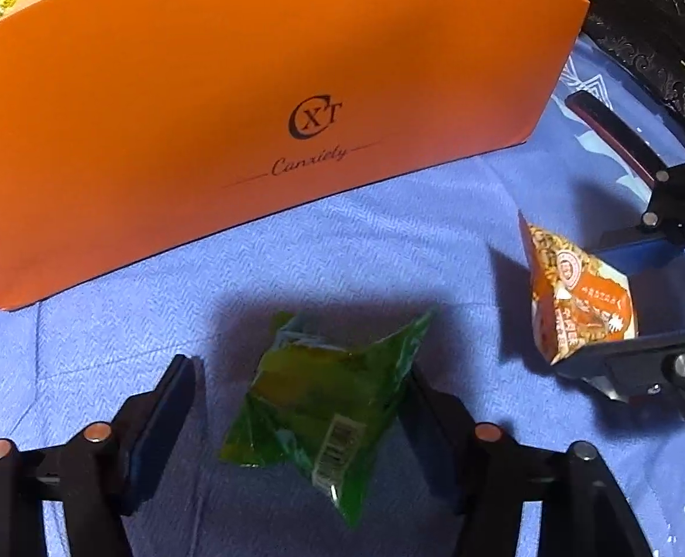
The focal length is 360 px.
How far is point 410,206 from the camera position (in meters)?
0.172

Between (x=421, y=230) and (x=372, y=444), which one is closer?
(x=372, y=444)

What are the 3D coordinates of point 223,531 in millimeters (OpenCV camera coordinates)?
(-36, 85, 93)

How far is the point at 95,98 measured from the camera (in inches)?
2.77

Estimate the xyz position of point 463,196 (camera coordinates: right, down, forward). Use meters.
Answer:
(0.065, -0.043, 0.181)

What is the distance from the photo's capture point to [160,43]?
6.9cm

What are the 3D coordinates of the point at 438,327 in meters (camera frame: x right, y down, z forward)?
(0.039, 0.019, 0.142)

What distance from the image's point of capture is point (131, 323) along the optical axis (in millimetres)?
124

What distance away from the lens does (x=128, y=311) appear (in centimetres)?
12.6

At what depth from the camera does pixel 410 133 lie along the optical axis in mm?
152

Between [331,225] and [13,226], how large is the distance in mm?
131

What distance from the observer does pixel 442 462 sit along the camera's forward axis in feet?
0.249

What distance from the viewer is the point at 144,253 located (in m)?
0.134

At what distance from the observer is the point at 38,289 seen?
0.114 metres

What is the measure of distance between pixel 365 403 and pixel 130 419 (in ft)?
0.193

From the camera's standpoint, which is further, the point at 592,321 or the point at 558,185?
the point at 558,185

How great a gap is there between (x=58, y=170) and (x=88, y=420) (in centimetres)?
9.1

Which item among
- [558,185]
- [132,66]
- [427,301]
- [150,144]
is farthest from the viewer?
[558,185]

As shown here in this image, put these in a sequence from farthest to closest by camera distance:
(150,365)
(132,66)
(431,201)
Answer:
(431,201) > (150,365) > (132,66)

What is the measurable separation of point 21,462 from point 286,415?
0.073 metres

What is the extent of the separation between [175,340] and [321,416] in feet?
0.228

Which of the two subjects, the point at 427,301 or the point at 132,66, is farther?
the point at 427,301

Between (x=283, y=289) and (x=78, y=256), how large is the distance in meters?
0.085
